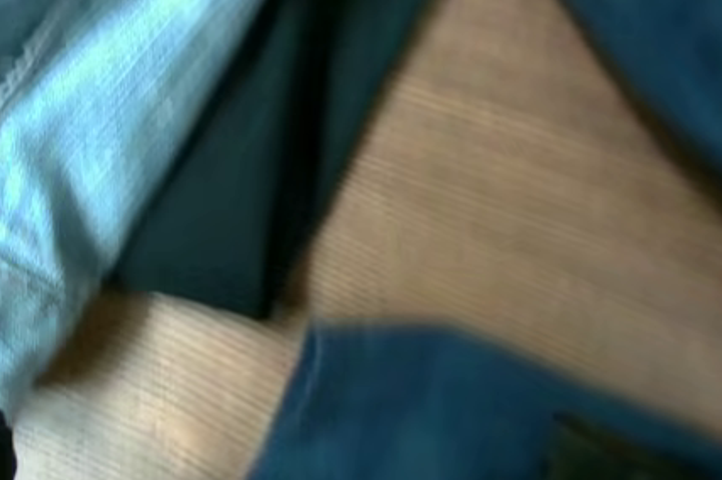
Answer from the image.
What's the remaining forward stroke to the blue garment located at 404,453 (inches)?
about 1.7 inches
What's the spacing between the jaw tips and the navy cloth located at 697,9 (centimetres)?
about 17.6 centimetres
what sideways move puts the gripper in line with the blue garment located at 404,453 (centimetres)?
3.5 centimetres to the right
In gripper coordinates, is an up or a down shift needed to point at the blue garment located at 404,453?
down
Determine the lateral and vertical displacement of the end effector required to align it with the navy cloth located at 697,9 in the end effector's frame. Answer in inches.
4.9 inches to the right, 2.5 inches up
